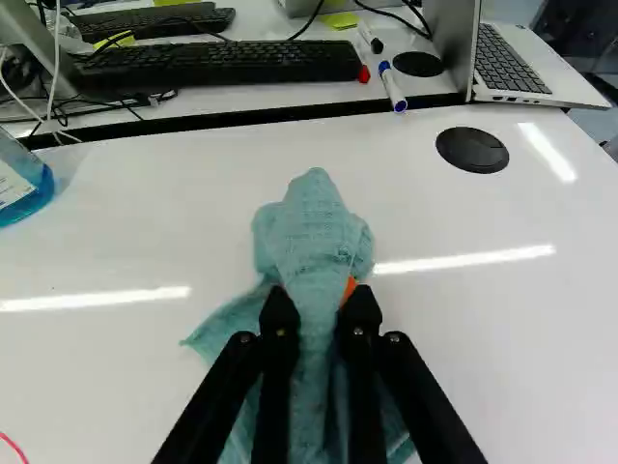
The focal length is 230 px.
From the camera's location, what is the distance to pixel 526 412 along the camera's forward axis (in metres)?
0.159

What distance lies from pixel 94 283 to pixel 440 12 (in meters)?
0.597

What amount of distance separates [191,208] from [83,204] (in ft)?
0.421

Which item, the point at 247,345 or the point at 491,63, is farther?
the point at 491,63

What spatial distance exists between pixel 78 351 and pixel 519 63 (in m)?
0.703

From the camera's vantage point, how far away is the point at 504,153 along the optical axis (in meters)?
0.294

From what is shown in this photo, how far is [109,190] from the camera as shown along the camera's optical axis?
0.267m

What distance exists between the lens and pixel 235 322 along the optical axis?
17.5 cm

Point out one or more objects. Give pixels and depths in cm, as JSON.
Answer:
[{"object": "green towel", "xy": [311, 242], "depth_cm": 16.2}]

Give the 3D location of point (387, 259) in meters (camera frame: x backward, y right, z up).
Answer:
(-0.221, 0.067, -0.018)

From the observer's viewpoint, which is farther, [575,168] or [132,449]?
[575,168]

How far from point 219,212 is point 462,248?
9.98 inches

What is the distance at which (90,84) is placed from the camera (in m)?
0.334

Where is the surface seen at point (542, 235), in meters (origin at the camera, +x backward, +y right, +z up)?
(-0.234, 0.231, 0.005)

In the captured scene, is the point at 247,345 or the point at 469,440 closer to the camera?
the point at 469,440

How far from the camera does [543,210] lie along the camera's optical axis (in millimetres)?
250

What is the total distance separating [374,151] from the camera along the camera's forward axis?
29.9 cm

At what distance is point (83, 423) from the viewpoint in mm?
156
